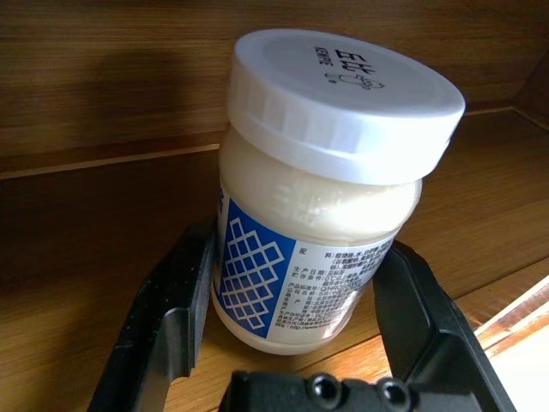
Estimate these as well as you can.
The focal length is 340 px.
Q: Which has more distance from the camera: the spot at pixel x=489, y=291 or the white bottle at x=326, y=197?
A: The spot at pixel x=489, y=291
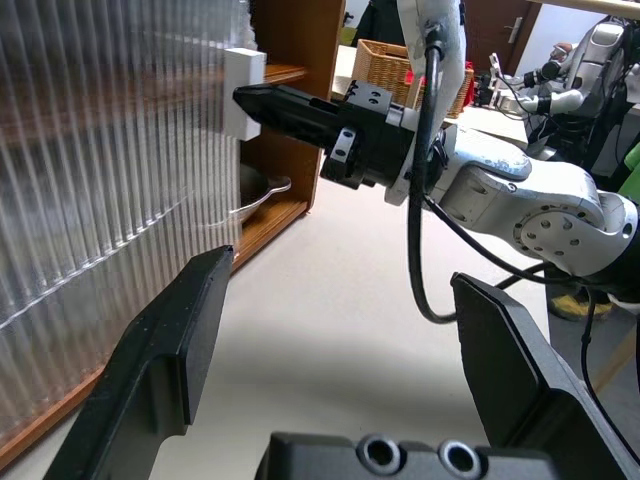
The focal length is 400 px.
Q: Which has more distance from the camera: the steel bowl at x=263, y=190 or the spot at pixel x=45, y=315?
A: The steel bowl at x=263, y=190
